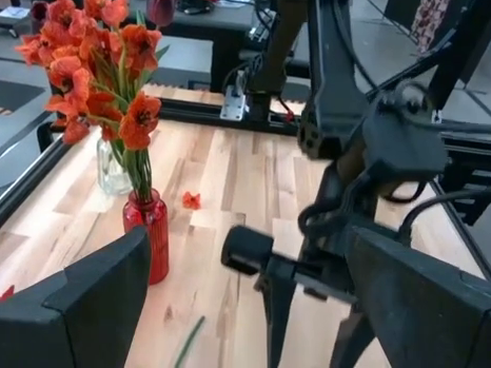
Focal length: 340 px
Query: If the photo is trimmed a little at a time from the top, which of the orange-red bloom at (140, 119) or the red vase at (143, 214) gets cut off first?
Result: the orange-red bloom
Query: Would a camera move just long enough to touch the orange-red bloom be too short to touch the red vase?
Result: yes
Query: Of the orange-red bloom and the red vase, is the red vase the one that isn't nearer the camera?
Result: yes
